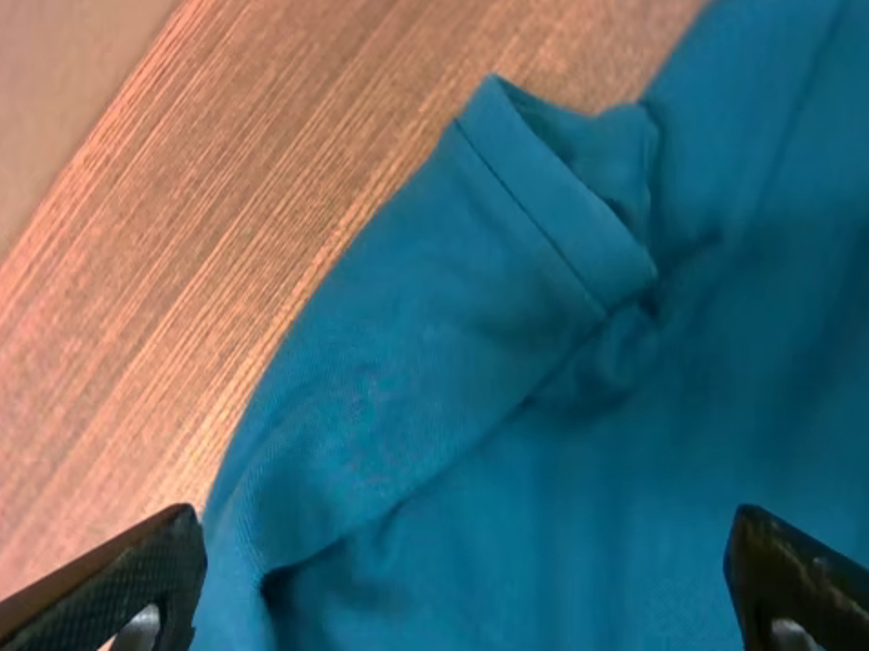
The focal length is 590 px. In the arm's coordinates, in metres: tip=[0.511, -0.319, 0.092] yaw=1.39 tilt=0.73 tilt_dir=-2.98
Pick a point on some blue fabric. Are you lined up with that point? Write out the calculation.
Blue fabric: at (680, 310)
Spot straight below the gripper: (554, 496)
Error right in the picture ≈ 0.041 m
Error up in the picture ≈ 0.056 m
Picture right, in the arm's axes = (cos(yaw), sin(yaw)) = (cos(1.39), sin(1.39)) = (0.180, 0.984)
Picture up, in the arm's axes = (-sin(yaw), cos(yaw)) = (-0.984, 0.180)
Move = error right × picture right + error up × picture up = 0.041 × (0.180, 0.984) + 0.056 × (-0.984, 0.180) = (-0.048, 0.050) m
Goal = tip + move = (0.511, -0.319) + (-0.048, 0.050) = (0.463, -0.269) m
Distance to move = √((-0.048)² + 0.050²) = 0.069 m
Lined up (within 0.02 m)? 0.069 ≥ 0.02, so no
